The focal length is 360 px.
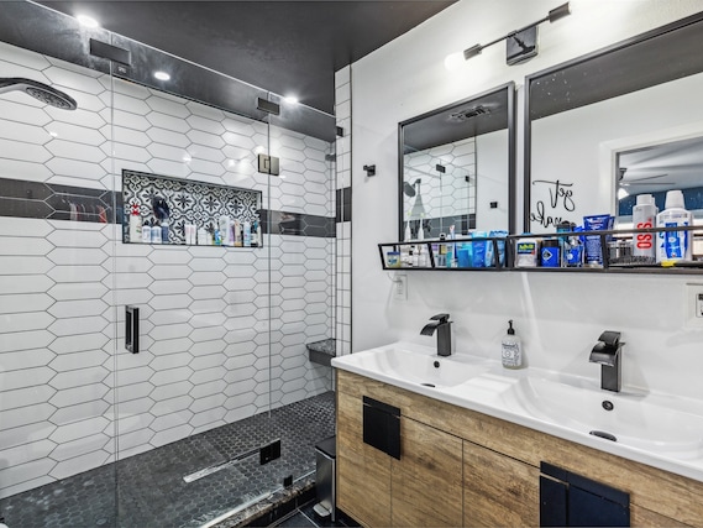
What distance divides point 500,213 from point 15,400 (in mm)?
2614

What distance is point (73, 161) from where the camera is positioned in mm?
2042

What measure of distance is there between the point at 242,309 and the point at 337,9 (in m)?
2.02

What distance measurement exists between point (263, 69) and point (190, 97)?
52cm

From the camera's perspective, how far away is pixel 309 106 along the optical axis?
269cm

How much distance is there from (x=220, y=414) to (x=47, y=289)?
1366 millimetres

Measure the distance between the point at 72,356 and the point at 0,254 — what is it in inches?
25.6

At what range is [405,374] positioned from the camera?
1.77 m

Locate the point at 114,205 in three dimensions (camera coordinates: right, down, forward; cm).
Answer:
(-143, -35, 219)

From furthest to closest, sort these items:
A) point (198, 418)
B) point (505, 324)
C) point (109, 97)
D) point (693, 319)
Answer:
point (198, 418), point (109, 97), point (505, 324), point (693, 319)

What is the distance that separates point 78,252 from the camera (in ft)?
6.81

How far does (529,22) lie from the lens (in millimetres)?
1470

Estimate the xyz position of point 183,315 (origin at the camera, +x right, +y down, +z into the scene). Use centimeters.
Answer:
(-116, 36, 249)

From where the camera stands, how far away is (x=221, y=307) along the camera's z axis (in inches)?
105

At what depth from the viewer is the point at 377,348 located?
6.44 ft

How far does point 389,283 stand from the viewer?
200cm

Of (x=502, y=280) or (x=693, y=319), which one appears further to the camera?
(x=502, y=280)

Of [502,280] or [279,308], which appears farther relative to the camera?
[279,308]

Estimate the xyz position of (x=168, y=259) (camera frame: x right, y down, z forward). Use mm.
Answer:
(-1221, -32, 2419)

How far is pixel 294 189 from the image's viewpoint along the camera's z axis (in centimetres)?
291

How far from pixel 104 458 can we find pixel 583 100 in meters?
3.04

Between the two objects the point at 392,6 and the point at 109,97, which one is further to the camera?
the point at 109,97

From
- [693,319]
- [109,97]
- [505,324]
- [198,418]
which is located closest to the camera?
[693,319]
